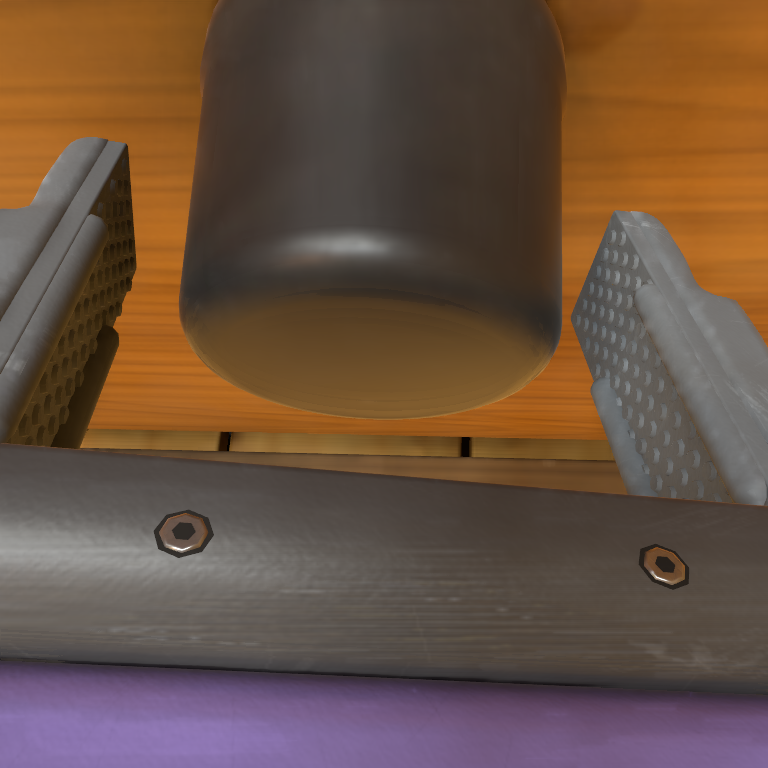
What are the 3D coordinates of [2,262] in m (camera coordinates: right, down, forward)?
(-0.053, -0.017, 0.100)

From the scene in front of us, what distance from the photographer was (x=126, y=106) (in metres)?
0.165

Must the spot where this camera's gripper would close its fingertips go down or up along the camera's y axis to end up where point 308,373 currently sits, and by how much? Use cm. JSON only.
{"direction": "down", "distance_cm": 2.8}

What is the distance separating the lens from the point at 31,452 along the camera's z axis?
65 millimetres

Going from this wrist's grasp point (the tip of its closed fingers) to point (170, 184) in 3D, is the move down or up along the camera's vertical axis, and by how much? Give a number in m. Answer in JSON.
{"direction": "up", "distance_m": 0.022}

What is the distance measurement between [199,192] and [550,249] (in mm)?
60

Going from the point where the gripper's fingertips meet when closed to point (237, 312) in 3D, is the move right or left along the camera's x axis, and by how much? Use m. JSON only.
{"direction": "left", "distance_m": 0.020}

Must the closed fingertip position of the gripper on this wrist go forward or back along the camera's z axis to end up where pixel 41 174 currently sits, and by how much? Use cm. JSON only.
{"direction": "forward", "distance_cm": 3.9}

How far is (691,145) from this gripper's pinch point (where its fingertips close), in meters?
0.080

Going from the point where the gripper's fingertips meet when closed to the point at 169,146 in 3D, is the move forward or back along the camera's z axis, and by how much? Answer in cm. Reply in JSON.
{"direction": "forward", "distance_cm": 2.7}

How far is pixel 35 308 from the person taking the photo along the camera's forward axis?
0.096 metres

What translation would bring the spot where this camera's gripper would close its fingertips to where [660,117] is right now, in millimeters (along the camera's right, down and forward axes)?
(64, -29, 10)

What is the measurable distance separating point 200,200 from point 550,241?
0.192ft

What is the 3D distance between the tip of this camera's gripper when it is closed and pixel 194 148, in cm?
5.8

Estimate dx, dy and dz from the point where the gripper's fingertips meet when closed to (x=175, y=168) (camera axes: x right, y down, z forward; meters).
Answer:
(-0.050, -0.025, 0.034)

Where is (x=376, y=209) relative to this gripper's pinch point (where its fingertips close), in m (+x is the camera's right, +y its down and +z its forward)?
(0.002, 0.005, -0.047)

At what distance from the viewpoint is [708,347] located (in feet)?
0.376

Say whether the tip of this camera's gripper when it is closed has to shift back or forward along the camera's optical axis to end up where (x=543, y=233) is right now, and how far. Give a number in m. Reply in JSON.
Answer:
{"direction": "back", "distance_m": 0.032}

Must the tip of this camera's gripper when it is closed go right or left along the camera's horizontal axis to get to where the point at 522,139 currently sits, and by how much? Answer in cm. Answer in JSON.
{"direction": "right", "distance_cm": 2.5}

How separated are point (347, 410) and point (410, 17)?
75mm
